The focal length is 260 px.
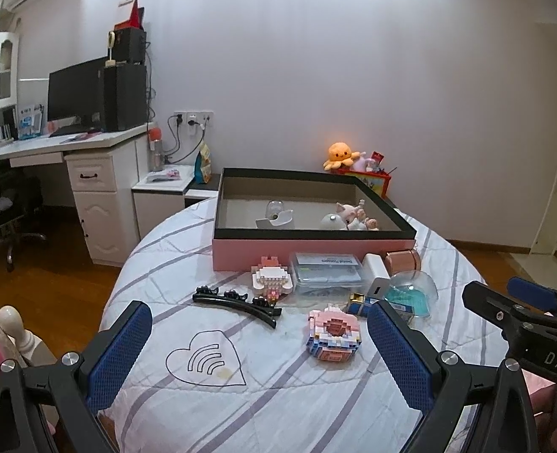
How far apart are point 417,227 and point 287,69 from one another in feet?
4.008

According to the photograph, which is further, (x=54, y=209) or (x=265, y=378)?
(x=54, y=209)

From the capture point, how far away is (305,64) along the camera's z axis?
50.15 inches

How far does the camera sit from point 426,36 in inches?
44.69

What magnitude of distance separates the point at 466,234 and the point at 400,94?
1.325 m

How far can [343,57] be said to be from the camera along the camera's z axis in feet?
4.100

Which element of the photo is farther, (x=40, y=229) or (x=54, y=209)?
(x=54, y=209)

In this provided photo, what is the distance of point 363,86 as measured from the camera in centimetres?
133.1

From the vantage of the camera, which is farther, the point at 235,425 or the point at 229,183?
the point at 229,183

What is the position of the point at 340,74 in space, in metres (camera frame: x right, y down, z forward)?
(0.374, -0.875, 1.302)

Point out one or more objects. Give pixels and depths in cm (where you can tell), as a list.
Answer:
- office chair [10, 211]
- desk [65, 144]: 90.3 cm
- bedpost [12, 321]
- black hair clip [238, 305]: 25.4 cm

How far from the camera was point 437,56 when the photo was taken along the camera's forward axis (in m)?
1.196

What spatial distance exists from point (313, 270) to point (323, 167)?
137.5cm

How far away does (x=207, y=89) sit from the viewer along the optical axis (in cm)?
132.2

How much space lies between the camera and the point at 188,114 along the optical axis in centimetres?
137.2

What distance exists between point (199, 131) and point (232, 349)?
1.449 meters

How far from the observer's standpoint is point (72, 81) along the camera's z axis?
1044mm

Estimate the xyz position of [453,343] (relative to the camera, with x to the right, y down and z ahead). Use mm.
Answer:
(205, 132, 228)
